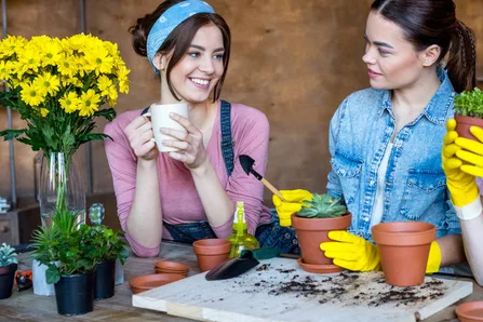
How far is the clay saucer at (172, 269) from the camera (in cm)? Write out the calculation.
Opposite edges: (154, 265), (189, 270)
Physical span ≈ 8.3 cm
Span in the image = √((189 − 154)² + (270 − 265)²) = 35 px
Focal length ≈ 760 px
Depth = focal length × physical span / span in the image = 760 × 8.3 / 35 = 180.2 cm
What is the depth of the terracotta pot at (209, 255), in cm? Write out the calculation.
Opposite edges: (193, 249), (230, 249)
Physical span ≈ 8.9 cm
Span in the image = 230 − 193 = 37 px
Depth = focal length × physical span / span in the image = 760 × 8.9 / 37 = 182.8 cm
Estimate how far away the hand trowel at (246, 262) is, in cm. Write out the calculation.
Opposite edges: (208, 280), (270, 247)
Physical span ≈ 15.6 cm
Span in the image = √((270 − 208)² + (280 − 247)²) = 70 px
Depth = focal length × physical span / span in the image = 760 × 15.6 / 70 = 169.4 cm
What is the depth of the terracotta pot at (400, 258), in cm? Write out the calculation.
Opposite edges: (404, 221), (404, 287)
Physical span ≈ 13.2 cm
Span in the image = 287 − 221 = 66 px
Depth = focal length × physical span / span in the image = 760 × 13.2 / 66 = 152.0 cm
